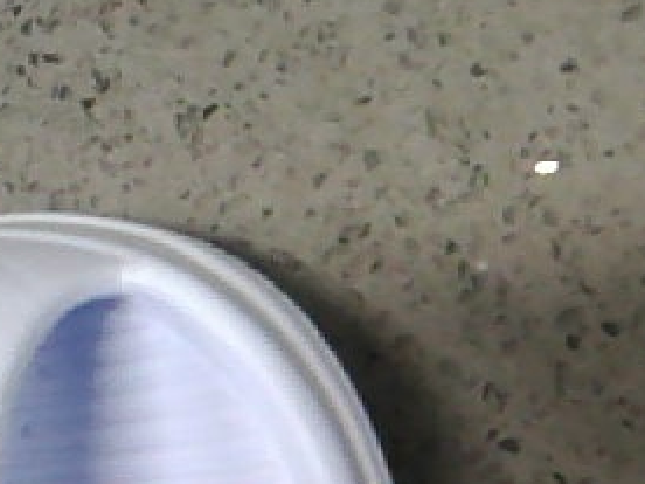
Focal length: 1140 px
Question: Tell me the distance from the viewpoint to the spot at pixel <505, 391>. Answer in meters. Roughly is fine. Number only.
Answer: 0.16

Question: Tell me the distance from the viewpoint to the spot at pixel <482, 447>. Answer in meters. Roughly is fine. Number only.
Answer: 0.16

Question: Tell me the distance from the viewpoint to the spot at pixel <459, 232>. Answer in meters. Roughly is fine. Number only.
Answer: 0.17

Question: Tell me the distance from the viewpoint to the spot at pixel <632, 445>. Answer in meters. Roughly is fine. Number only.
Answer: 0.15

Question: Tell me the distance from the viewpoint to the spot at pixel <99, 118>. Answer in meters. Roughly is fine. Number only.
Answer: 0.20

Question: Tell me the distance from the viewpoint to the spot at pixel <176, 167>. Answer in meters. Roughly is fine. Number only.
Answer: 0.19

